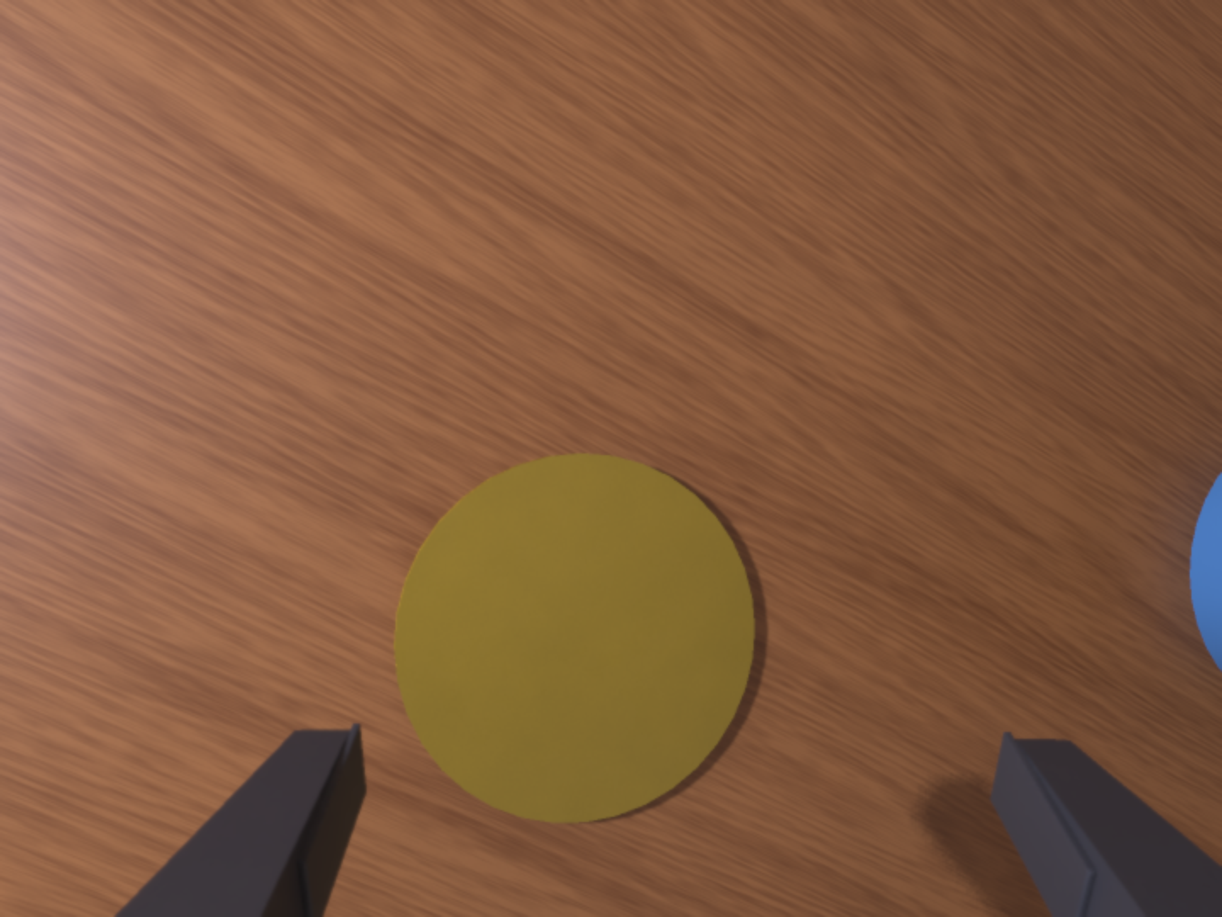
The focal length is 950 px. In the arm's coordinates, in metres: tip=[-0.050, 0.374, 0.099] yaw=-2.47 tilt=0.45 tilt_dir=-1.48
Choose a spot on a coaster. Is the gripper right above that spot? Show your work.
Coaster: pixel (574, 637)
Spot straight below the gripper: (527, 615)
Error right in the image ≈ 0.012 m
Error up in the image ≈ -0.006 m
Image right, in the arm's axes = (cos(yaw), sin(yaw)) = (cos(-2.47), sin(-2.47)) = (-0.783, -0.622)
Image up, in the arm's axes = (-sin(yaw), cos(yaw)) = (0.622, -0.783)
Move = error right × image right + error up × image up = 0.012 × (-0.783, -0.622) + (-0.006) × (0.622, -0.783) = (-0.013, -0.003) m
New position = tip + move = (-0.050, 0.374) + (-0.013, -0.003) = (-0.063, 0.371) m
Distance to move = √((-0.013)² + (-0.003)²) = 0.013 m
Lined up (within 0.02 m)? 0.013 < 0.02, so yes
